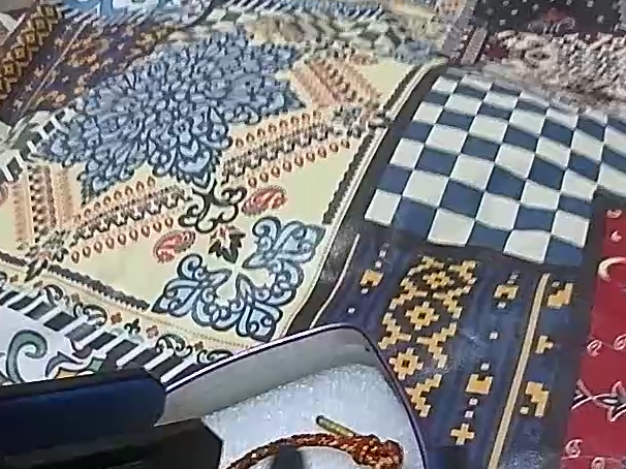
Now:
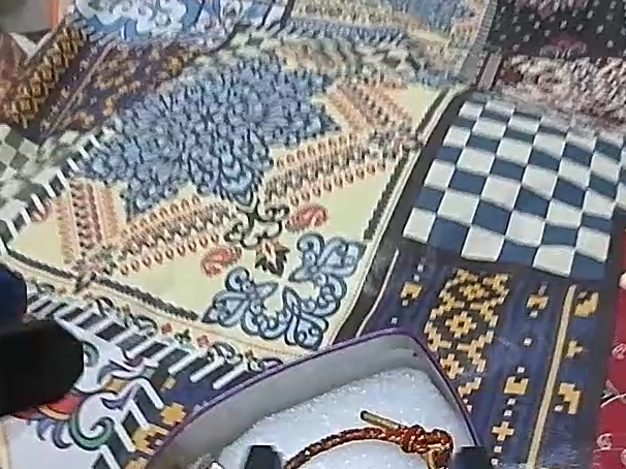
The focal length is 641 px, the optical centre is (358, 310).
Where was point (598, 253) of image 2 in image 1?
[575, 239]
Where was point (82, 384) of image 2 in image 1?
[29, 377]
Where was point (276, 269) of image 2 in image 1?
[230, 255]
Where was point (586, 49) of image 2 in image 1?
[575, 24]
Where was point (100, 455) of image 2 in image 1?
hidden
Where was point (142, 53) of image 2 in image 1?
[116, 29]
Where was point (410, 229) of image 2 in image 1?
[373, 212]
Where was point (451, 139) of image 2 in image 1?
[422, 116]
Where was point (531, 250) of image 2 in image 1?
[503, 235]
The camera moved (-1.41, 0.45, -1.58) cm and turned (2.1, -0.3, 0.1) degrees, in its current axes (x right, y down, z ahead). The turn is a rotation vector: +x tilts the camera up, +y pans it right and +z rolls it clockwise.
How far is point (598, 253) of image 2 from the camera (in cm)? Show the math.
In image 1: (575, 239)
Lens distortion: too large to triangulate
Depth ≈ 24.4 cm
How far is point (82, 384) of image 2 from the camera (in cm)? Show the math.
In image 1: (29, 377)
Lens distortion: too large to triangulate
Depth ≈ 23.2 cm
